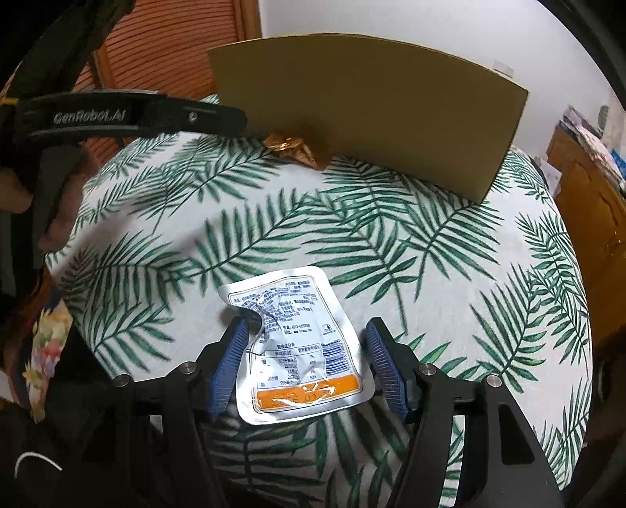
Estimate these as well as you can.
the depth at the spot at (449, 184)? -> Approximately 186mm.
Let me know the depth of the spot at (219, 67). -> Approximately 186mm.
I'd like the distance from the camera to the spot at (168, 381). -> Approximately 65mm.
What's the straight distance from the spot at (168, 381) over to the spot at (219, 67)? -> Approximately 281mm.
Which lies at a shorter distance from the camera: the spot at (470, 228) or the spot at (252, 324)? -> The spot at (252, 324).
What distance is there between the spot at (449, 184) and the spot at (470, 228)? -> Approximately 48mm.
